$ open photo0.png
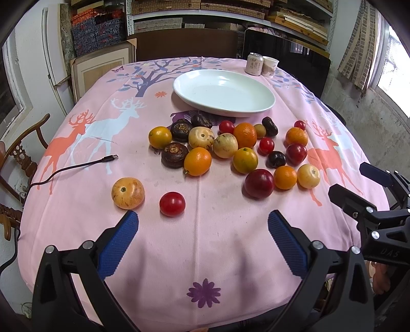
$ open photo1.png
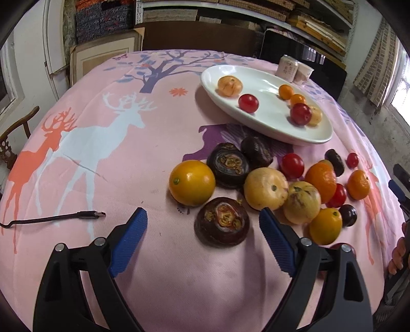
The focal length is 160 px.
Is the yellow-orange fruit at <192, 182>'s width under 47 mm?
Yes.
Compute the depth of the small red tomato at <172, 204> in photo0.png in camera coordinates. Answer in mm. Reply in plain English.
The depth of the small red tomato at <172, 204> in photo0.png is 173 mm.
